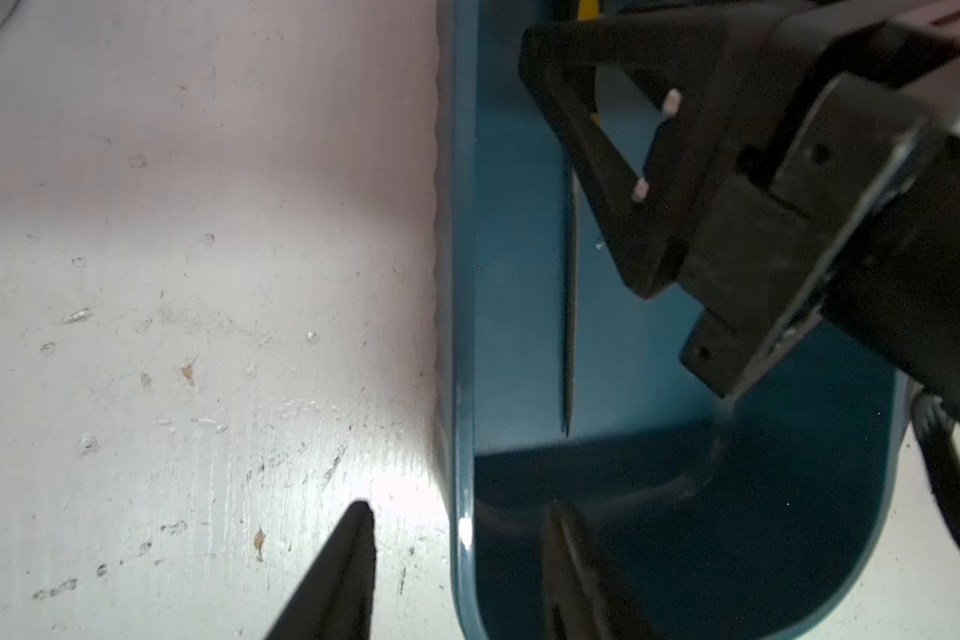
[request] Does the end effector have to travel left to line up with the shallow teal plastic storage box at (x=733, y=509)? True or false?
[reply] False
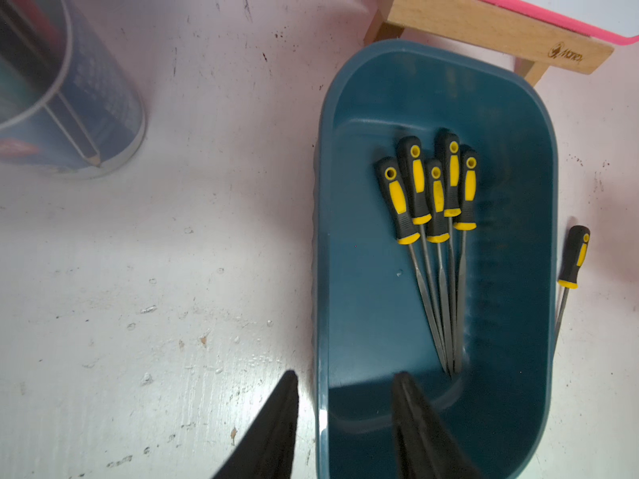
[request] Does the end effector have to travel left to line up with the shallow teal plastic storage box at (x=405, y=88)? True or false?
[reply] False
